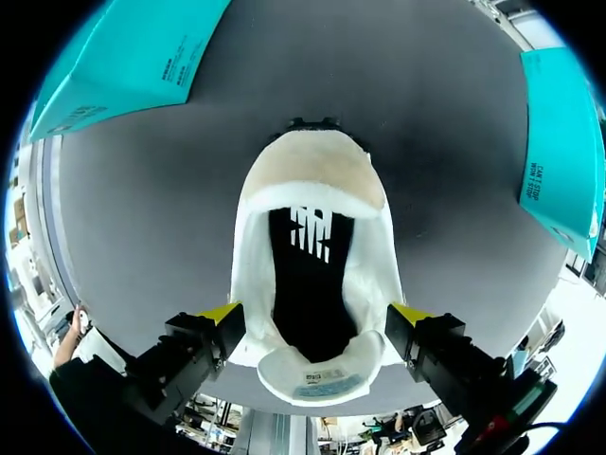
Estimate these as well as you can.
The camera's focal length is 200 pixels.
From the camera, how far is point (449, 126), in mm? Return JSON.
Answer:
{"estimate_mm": 146}
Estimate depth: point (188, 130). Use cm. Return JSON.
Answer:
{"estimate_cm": 14.5}
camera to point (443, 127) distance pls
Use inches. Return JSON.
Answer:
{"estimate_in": 5.8}
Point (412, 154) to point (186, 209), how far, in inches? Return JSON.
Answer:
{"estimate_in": 9.1}
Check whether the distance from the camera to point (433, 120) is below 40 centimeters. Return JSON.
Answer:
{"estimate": true}
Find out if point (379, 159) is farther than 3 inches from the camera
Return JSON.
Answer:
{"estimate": true}
